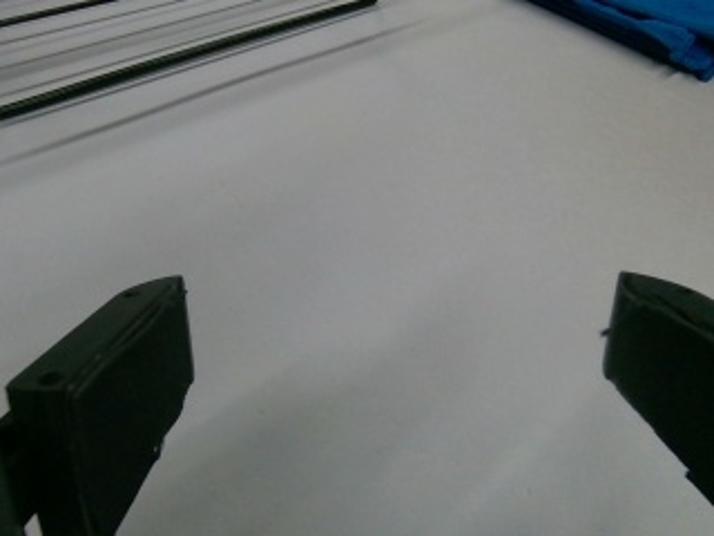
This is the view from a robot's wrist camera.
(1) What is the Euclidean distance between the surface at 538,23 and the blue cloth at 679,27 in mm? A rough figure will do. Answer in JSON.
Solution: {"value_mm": 69}
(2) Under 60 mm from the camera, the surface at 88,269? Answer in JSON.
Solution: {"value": false}
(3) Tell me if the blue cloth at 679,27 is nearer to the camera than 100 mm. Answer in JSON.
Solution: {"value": false}
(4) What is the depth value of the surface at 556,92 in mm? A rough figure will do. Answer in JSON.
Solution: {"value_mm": 230}
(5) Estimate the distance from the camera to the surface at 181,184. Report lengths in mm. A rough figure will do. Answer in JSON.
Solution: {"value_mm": 168}
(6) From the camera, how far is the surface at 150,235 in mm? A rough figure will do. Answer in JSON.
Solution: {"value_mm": 153}
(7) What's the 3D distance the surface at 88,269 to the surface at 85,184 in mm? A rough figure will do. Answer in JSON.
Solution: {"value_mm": 37}
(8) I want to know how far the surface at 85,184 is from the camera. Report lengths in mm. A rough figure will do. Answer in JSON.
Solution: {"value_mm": 163}
